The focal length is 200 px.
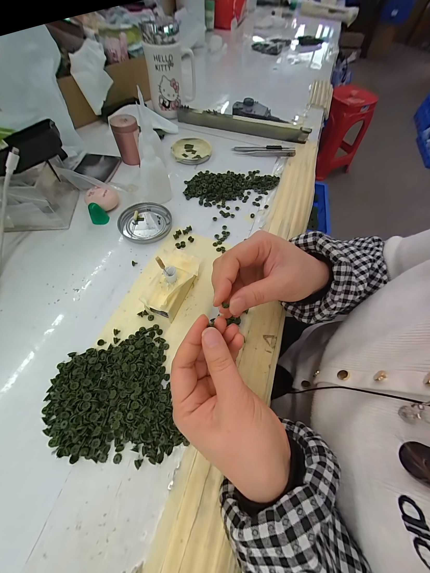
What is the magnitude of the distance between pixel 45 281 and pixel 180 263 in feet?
0.59

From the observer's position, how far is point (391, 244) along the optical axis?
0.982 ft

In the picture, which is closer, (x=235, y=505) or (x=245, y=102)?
(x=235, y=505)

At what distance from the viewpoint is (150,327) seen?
0.24 m

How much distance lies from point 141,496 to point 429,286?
1.020 feet

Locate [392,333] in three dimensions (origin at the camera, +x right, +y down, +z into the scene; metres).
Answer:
(0.159, 0.042, 0.180)

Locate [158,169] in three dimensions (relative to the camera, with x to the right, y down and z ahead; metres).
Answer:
(-0.084, -0.176, 0.303)

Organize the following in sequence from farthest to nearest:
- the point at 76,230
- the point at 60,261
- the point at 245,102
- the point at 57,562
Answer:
1. the point at 245,102
2. the point at 76,230
3. the point at 60,261
4. the point at 57,562

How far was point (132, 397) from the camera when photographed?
195 mm

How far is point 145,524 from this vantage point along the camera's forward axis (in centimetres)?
16.4

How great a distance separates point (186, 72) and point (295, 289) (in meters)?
0.78

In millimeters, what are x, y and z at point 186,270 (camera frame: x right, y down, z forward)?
(-34, -19, 242)

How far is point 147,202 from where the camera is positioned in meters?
0.33

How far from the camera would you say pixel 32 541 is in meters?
0.16

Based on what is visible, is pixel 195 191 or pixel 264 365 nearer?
pixel 264 365

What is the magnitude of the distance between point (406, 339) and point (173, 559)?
0.819ft

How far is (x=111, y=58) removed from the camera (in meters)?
0.43

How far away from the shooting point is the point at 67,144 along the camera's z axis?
0.39m

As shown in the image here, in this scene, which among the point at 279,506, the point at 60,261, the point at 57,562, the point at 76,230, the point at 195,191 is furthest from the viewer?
the point at 195,191

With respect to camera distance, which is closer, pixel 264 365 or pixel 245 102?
pixel 264 365

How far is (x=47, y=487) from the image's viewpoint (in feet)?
0.56

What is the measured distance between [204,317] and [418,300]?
0.632 feet

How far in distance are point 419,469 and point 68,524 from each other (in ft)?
0.84
